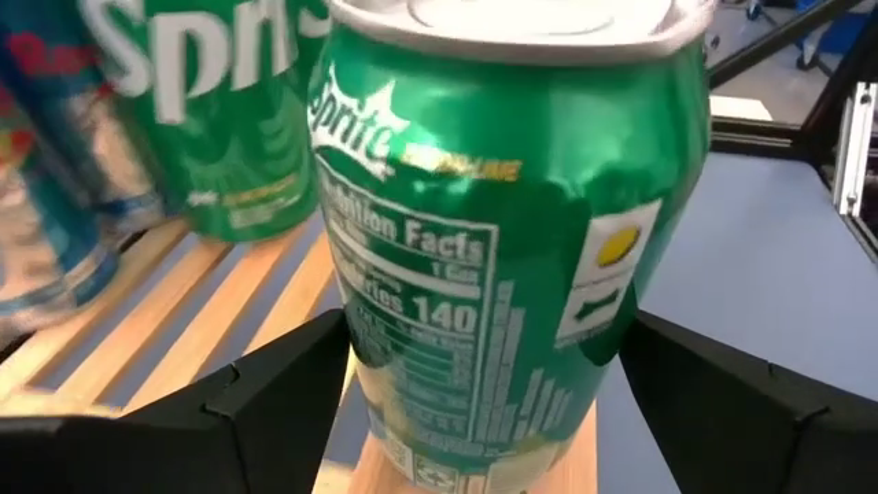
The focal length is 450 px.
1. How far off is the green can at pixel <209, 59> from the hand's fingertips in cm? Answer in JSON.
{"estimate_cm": 12.8}
